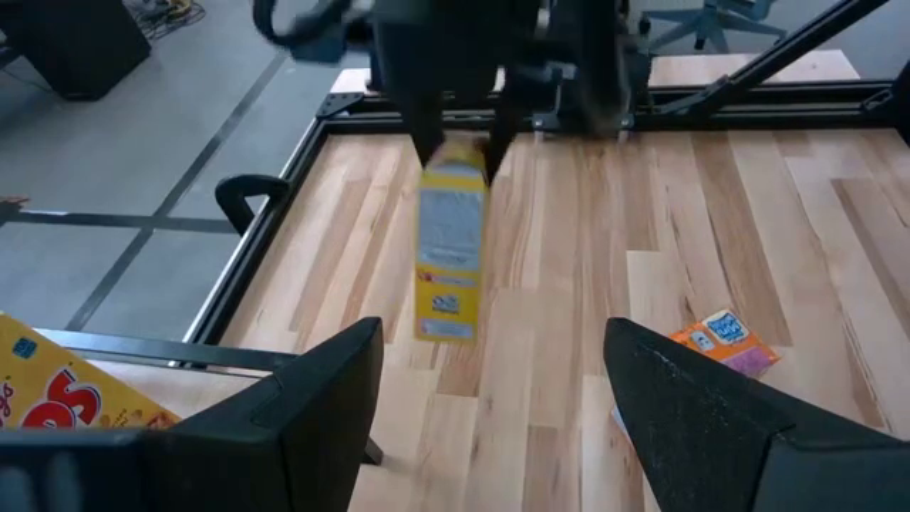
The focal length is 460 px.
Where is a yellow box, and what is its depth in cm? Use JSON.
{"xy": [452, 184], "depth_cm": 24.5}
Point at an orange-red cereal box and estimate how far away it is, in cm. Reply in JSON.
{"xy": [718, 336], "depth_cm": 27.7}
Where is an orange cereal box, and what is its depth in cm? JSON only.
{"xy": [59, 393], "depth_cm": 18.6}
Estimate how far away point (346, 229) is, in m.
0.558
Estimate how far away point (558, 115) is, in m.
0.603
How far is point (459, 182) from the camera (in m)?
0.244
